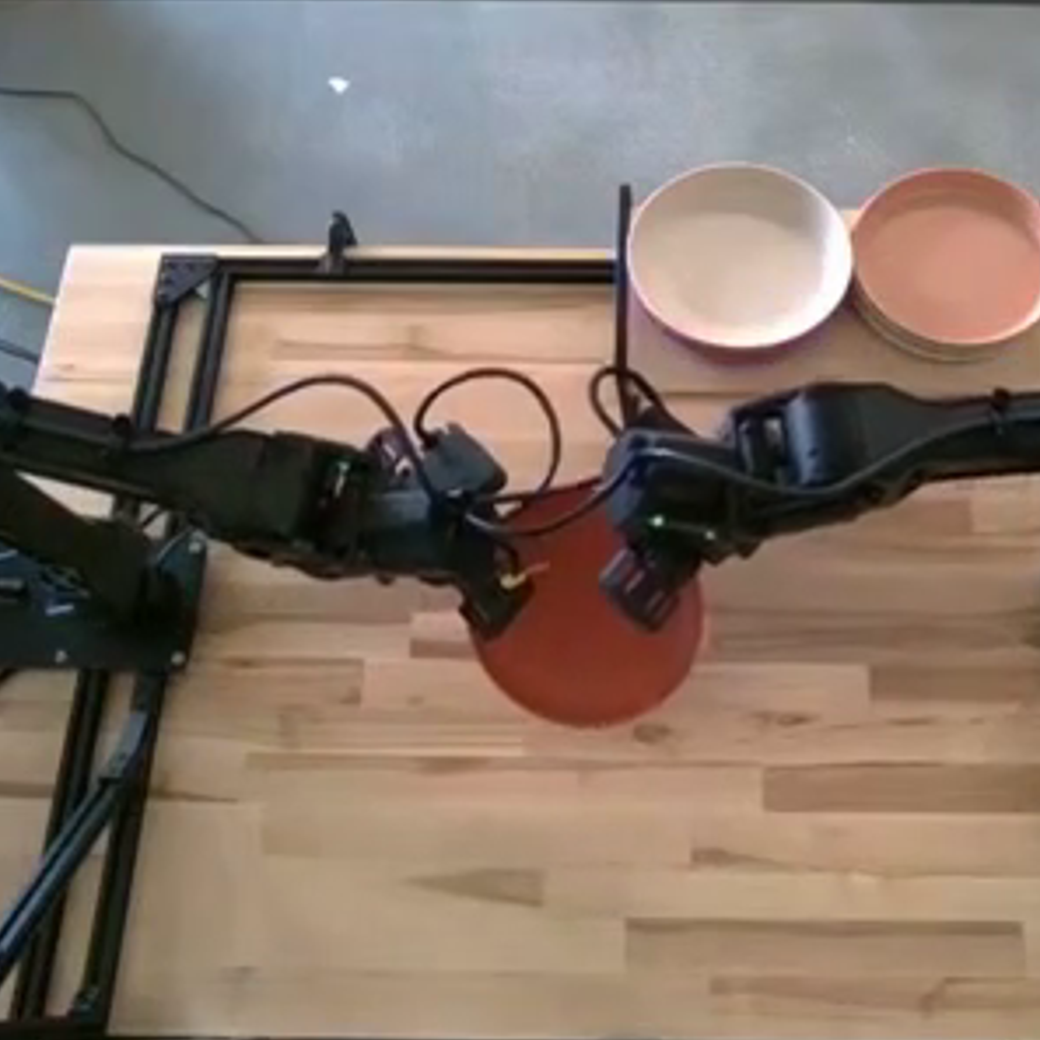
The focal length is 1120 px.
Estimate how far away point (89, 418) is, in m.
0.670
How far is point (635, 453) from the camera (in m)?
0.678
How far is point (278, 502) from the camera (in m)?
0.678
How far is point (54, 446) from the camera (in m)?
0.658
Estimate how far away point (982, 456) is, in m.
0.636
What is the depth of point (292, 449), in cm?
69.3
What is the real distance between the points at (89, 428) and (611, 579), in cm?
34.0
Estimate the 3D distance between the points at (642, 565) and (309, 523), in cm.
22.3
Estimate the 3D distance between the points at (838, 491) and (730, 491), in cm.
6.9
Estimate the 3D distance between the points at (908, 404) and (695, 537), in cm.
18.7
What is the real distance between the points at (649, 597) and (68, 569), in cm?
46.8
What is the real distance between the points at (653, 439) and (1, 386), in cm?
38.8
